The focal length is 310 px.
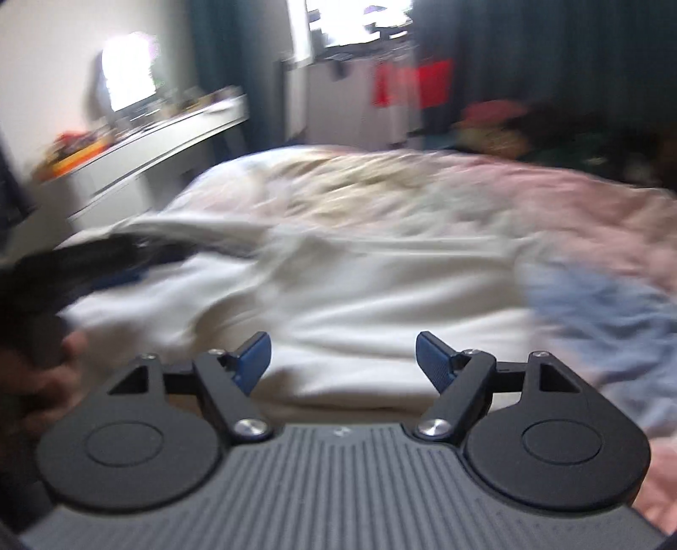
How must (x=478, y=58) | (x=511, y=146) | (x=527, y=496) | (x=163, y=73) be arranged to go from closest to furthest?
(x=527, y=496) < (x=511, y=146) < (x=478, y=58) < (x=163, y=73)

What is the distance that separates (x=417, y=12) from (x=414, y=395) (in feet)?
5.351

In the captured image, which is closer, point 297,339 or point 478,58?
point 297,339

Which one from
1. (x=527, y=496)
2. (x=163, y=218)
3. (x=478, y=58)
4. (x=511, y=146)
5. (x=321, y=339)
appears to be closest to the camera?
(x=527, y=496)

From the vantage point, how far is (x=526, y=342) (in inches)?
9.69

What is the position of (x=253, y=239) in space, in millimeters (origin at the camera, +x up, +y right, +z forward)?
(34, -121, 407)

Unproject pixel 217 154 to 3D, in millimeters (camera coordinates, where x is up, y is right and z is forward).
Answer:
(736, -851, 1891)

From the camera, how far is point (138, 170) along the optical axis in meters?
1.071

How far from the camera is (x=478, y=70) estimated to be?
121.1cm

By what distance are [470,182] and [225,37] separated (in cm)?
181.0

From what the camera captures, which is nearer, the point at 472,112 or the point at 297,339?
the point at 297,339

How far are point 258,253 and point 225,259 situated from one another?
0.048 meters

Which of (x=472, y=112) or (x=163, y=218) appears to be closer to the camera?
(x=163, y=218)

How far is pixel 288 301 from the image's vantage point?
0.313 meters

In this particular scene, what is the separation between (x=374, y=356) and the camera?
0.811ft

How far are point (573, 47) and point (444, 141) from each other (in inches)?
34.92

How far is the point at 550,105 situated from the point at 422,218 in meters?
1.339

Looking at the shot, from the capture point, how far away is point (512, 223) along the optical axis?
16.46 inches

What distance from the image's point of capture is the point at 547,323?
267 mm

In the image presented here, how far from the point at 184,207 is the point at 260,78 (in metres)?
1.496

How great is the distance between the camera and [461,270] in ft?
1.025

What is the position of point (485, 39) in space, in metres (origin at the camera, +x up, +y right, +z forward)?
(1.074, 0.669, 1.099)

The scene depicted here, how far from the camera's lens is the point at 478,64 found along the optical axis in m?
1.191
